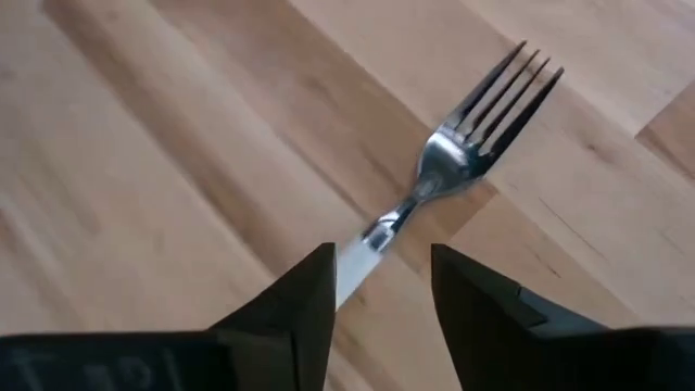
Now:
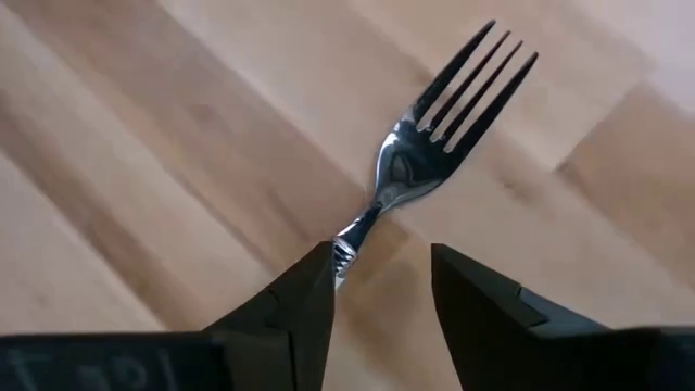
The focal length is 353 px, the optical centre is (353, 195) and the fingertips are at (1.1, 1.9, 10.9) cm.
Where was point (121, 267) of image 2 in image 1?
[228, 214]
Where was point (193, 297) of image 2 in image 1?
[290, 241]
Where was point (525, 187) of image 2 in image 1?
[607, 149]
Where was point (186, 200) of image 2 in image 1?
[289, 156]
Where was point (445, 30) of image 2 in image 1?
[532, 12]
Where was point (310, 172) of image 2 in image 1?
[399, 130]
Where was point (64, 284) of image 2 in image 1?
[180, 228]
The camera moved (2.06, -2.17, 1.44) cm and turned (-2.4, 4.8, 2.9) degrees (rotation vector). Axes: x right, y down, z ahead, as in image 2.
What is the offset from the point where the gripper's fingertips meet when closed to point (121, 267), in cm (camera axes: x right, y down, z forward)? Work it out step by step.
Same point in image 1: (228, 214)
Lens distortion: small
Without the rotation = (228, 214) rotated by (2.4, -4.8, -2.9) degrees = (195, 207)
Shift in x = 195 − 121 = 74 px
Pixels from centre = 195 − 353 = -158 px
Depth = (focal length × move right − pixels from centre × move ahead) ÷ shift = (353 × 2.06 − (-158) × 1.44) ÷ 74 = (727.18 − (-227.52)) ÷ 74 = 954.7 ÷ 74 = 12.9 cm
Right of the camera = (x − centre x) × depth ÷ focal length = (121 − 353) × 12.9 ÷ 353 = -8.5 cm
Down from the camera = (y − centre y) × depth ÷ focal length = (267 − 195) × 12.9 ÷ 353 = 2.6 cm
From the fingertips = (right, down, depth) − fingertips = (-8.5, 2.6, 12.9) − (1.1, 1.9, 10.9) = (-9.6, 0.7, 2.0) cm
If I closed now, would that point be between the fingertips? no
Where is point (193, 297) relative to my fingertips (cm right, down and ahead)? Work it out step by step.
Same point in image 1: (290, 241)
Lens distortion: small
Without the rotation = (290, 241) rotated by (2.4, -4.8, -2.9) degrees = (261, 231)
Shift in x = 261 − 193 = 68 px
Pixels from centre = 261 − 353 = -92 px
Depth = (focal length × move right − pixels from centre × move ahead) ÷ shift = (353 × 2.06 − (-92) × 1.44) ÷ 68 = (727.18 − (-132.48)) ÷ 68 = 859.66 ÷ 68 = 12.6 cm
Right of the camera = (x − centre x) × depth ÷ focal length = (193 − 353) × 12.6 ÷ 353 = -5.7 cm
Down from the camera = (y − centre y) × depth ÷ focal length = (297 − 195) × 12.6 ÷ 353 = 3.6 cm
From the fingertips = (right, down, depth) − fingertips = (-5.7, 3.6, 12.6) − (1.1, 1.9, 10.9) = (-6.8, 1.7, 1.7) cm
If I closed now, would that point be between the fingertips? no
